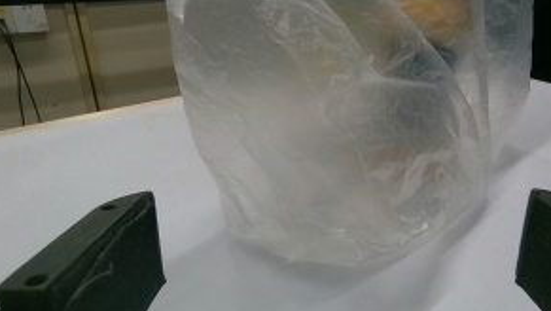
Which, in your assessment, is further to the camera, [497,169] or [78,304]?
[497,169]

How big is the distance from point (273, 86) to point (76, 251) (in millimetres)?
129

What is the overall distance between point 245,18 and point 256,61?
0.018m

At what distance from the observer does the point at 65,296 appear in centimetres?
6.3

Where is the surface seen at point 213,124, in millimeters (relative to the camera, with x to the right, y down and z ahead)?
(-29, -14, 197)

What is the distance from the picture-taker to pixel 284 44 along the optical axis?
17.8cm

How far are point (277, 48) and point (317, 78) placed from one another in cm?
2.1

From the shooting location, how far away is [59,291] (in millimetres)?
62

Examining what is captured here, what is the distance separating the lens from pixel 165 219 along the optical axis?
28.1cm

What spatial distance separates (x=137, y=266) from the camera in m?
0.084

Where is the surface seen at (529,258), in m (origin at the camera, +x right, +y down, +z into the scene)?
(0.059, 0.024, 0.091)

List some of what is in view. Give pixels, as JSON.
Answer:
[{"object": "bag", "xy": [343, 114]}]

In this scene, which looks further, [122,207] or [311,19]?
[311,19]

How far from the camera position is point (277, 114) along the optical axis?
0.190m

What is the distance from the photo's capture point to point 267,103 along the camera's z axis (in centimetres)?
18.9

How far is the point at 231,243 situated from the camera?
0.847 feet

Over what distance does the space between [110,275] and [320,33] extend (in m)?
0.135
